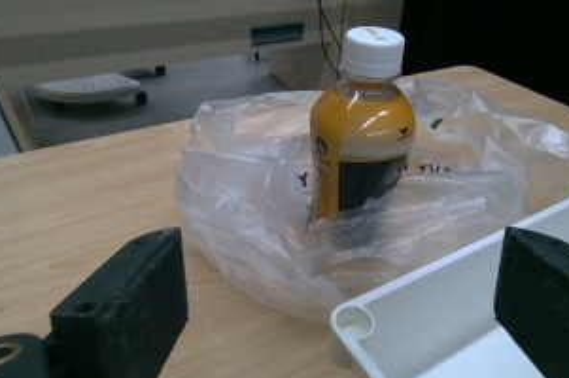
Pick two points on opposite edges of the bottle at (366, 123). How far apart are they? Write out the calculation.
Physical span ≈ 5.5 cm
Edge pixels: (310, 123), (414, 123)
Apparent span = 414 - 310 = 104 px
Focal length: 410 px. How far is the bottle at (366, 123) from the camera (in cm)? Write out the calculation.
Distance from the camera = focal length × physical span / apparent span = 410 × 5.5 / 104 = 21.7 cm
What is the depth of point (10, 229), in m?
0.322
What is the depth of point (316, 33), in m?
1.557
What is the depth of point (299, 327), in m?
0.265
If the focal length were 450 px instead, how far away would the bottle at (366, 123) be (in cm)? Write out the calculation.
Distance from the camera = focal length × physical span / apparent span = 450 × 5.5 / 104 = 23.8 cm
